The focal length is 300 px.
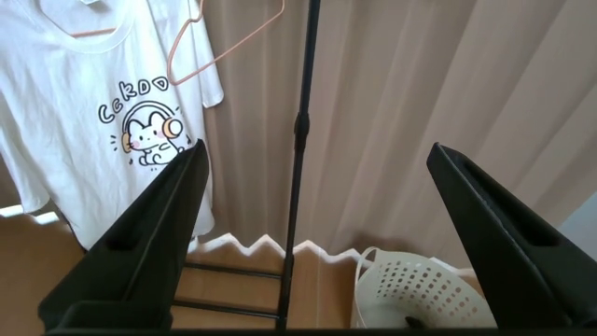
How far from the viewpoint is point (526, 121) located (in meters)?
0.823

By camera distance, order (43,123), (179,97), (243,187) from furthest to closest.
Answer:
(243,187) → (179,97) → (43,123)

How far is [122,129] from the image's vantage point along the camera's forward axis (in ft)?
2.199

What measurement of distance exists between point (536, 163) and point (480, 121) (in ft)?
0.891

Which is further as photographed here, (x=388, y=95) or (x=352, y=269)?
(x=352, y=269)

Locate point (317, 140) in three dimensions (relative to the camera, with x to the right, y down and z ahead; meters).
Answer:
(0.064, -0.091, 0.938)

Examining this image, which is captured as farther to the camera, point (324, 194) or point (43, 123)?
point (324, 194)

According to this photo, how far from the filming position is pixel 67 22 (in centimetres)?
49.5

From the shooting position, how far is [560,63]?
71.1 cm

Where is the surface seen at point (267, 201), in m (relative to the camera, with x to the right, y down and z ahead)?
(-0.118, 0.125, 1.186)

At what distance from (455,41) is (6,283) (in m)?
1.732

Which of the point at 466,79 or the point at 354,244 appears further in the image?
the point at 354,244

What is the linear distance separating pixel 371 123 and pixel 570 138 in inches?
22.60

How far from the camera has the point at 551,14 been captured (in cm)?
64.3

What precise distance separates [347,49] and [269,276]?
3.054ft

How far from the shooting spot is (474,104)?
0.797 metres

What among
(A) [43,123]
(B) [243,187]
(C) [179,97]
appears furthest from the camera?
(B) [243,187]

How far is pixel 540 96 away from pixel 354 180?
21.81 inches

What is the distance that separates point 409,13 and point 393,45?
0.074 m

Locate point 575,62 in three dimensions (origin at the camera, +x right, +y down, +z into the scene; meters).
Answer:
(0.668, -0.259, 0.707)

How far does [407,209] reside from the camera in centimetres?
109.6

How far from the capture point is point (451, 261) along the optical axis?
4.350ft

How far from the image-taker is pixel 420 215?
111.6 cm
